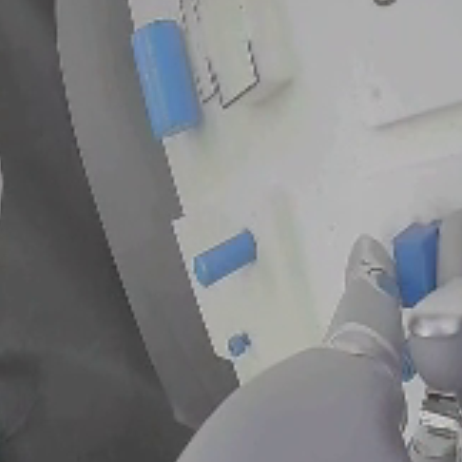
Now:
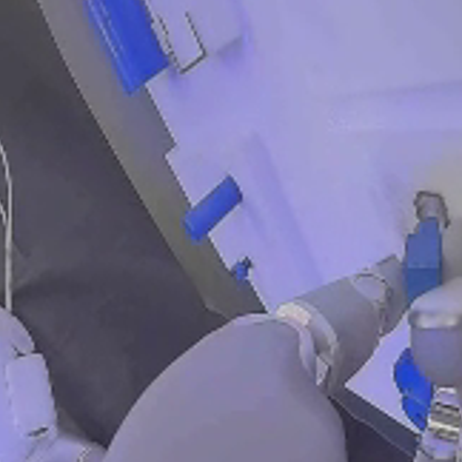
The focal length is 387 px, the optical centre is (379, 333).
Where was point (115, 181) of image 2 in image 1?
[97, 279]
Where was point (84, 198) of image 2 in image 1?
[63, 287]
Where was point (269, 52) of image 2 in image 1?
[319, 91]
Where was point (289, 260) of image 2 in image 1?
[296, 331]
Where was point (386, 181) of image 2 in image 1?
[432, 207]
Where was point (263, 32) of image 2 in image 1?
[317, 70]
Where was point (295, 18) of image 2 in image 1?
[360, 45]
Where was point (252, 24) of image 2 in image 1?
[306, 63]
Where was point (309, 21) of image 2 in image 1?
[376, 45]
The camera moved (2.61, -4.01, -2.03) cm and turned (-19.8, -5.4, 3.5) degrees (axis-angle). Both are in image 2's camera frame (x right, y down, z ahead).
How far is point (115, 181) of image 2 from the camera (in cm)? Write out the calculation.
In image 1: (97, 279)
Lens distortion: too large to triangulate
Estimated depth ~ 83.4 cm
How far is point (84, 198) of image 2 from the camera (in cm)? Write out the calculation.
In image 1: (63, 287)
Lens distortion: too large to triangulate
Estimated depth ~ 78.7 cm
